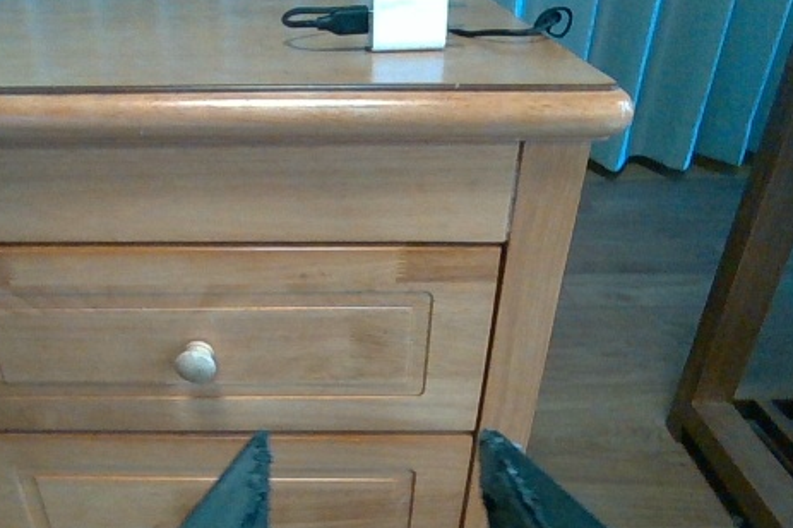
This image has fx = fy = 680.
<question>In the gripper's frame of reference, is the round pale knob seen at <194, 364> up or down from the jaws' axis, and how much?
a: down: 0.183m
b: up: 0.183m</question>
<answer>a</answer>
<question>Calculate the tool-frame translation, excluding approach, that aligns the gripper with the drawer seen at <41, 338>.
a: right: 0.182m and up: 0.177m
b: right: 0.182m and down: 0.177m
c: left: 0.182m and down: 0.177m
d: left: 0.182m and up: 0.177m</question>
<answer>c</answer>
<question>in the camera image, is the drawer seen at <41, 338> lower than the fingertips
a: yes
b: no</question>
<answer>b</answer>
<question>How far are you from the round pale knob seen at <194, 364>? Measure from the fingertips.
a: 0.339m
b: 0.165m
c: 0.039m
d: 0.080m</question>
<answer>a</answer>
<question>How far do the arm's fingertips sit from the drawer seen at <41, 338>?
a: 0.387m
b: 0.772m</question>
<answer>a</answer>
